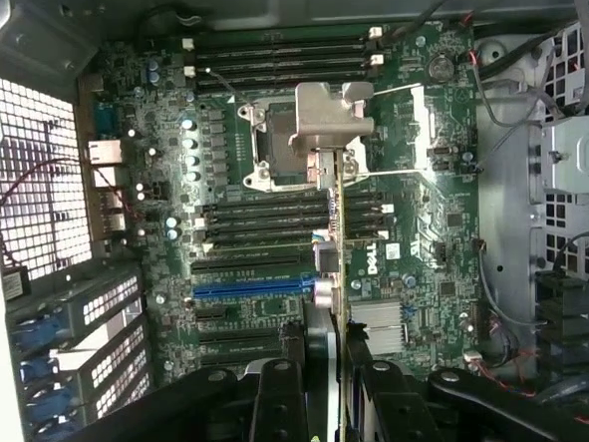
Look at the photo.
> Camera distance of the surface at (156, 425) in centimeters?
8.2 cm
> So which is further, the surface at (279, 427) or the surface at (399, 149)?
The surface at (399, 149)
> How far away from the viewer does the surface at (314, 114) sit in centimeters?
13.2 cm
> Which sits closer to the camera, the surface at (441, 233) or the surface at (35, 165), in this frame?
The surface at (35, 165)
